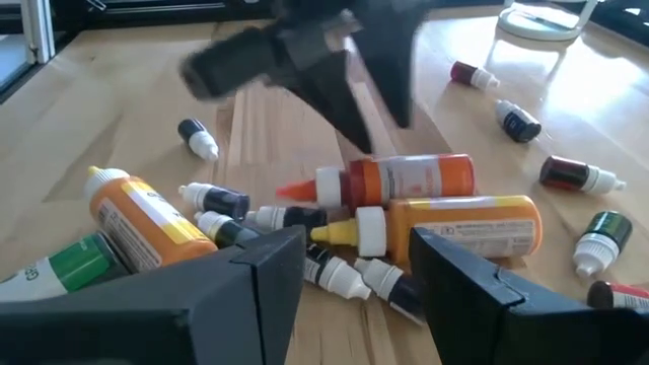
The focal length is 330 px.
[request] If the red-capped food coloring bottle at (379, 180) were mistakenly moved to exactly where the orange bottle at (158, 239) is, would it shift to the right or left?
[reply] Left.
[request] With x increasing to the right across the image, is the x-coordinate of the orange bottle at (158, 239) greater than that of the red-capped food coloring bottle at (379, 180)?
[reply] No.
